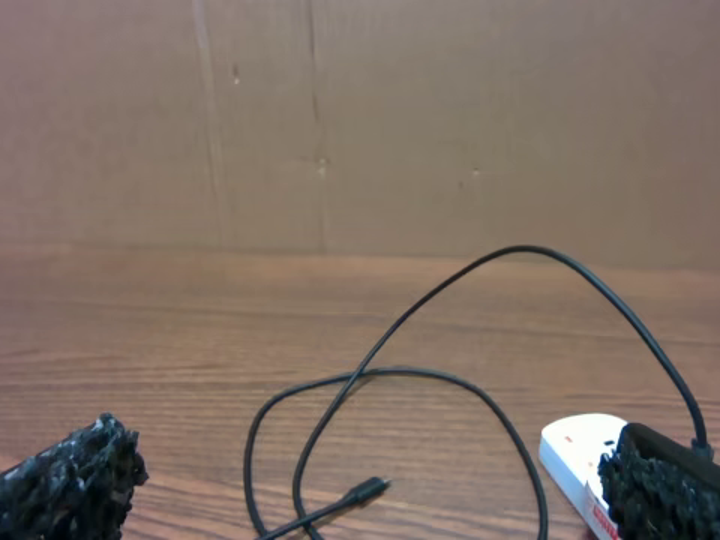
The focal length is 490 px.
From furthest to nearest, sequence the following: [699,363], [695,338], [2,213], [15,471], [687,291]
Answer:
1. [2,213]
2. [687,291]
3. [695,338]
4. [699,363]
5. [15,471]

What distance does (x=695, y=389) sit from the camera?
37.6 cm

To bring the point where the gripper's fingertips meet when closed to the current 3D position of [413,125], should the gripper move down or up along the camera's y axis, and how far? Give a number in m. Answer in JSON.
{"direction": "up", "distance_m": 0.205}

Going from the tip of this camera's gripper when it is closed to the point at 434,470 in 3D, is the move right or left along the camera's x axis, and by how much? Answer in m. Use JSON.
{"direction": "right", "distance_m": 0.046}

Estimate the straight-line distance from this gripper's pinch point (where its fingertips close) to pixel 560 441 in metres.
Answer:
0.251

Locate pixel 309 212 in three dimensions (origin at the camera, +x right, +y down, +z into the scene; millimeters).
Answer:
(-65, -75, 640)

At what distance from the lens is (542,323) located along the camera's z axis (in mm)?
476

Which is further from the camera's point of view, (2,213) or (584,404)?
(2,213)

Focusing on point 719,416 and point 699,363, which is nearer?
point 719,416

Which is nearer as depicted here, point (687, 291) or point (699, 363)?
point (699, 363)

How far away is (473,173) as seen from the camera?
0.577 meters

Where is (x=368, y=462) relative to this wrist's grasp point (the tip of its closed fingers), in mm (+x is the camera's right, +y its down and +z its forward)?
(2, 95, 233)

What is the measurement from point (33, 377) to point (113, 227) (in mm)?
323

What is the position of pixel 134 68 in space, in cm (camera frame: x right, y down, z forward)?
(-28.0, -25.1, 61.1)

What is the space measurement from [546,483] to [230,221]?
0.510 m

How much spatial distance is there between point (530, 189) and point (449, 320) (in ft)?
0.661

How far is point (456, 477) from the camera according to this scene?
0.314 metres

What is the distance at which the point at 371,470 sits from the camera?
323 mm

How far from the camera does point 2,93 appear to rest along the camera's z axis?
66.1 centimetres

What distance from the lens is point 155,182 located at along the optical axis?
66.8cm

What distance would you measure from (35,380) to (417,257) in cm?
42.5

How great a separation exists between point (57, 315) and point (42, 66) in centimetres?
33.6

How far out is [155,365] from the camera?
1.448ft

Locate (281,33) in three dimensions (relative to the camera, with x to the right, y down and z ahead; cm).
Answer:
(-9.0, -27.2, 56.0)

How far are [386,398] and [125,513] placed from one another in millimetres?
308

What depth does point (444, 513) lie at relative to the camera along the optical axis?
29.0cm

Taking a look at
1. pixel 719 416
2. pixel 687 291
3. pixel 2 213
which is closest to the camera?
pixel 719 416
